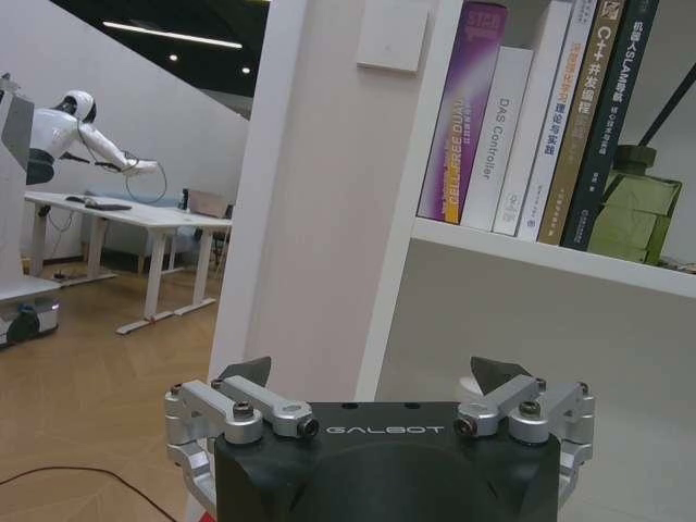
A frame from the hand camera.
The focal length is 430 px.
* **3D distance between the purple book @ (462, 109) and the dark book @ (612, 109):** 0.129 meters
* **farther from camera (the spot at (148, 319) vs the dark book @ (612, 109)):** the spot at (148, 319)
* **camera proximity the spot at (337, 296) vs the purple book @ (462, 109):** the purple book @ (462, 109)
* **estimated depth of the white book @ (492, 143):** 0.399 meters
